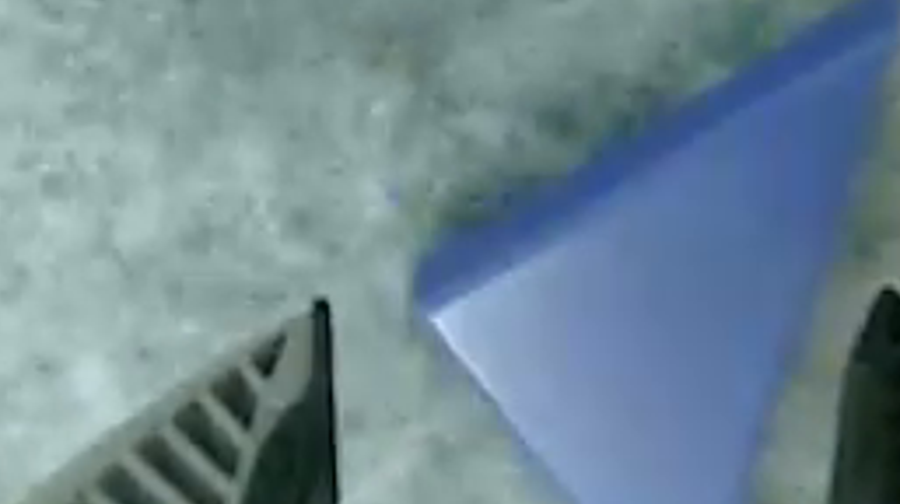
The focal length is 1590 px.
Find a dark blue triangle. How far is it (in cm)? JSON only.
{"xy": [660, 309], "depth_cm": 13.1}
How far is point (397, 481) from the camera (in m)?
0.148
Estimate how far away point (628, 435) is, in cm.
13.6
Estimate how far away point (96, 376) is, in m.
0.142
